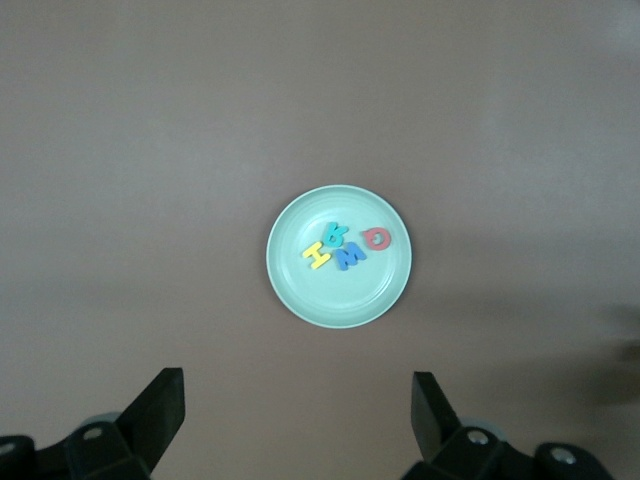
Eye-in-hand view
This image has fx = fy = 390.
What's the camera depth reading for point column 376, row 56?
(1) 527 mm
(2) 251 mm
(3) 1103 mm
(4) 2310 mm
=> 1
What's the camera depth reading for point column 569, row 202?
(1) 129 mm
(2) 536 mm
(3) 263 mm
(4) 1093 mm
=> 2
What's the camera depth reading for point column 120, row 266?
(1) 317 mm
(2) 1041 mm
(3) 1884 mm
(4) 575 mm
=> 4
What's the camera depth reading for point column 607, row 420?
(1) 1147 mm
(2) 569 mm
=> 2
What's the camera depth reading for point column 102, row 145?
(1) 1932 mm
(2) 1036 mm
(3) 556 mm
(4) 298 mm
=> 3
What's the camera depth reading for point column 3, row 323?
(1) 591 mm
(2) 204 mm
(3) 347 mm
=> 1
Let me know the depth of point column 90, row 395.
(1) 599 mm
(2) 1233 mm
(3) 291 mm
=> 1
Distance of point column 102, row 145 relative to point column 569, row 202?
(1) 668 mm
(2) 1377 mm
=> 1
